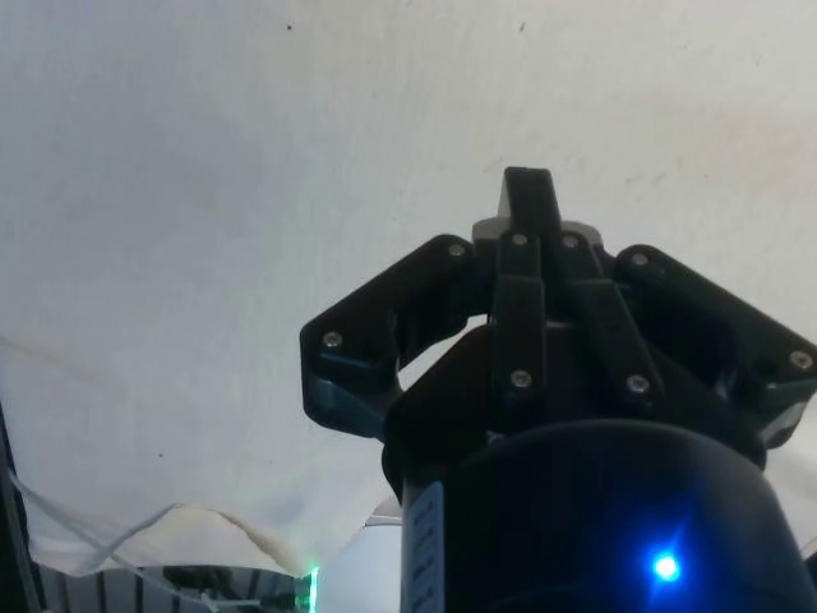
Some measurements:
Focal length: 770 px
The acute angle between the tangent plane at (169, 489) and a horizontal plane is 0°.
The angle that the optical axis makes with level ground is 45°.
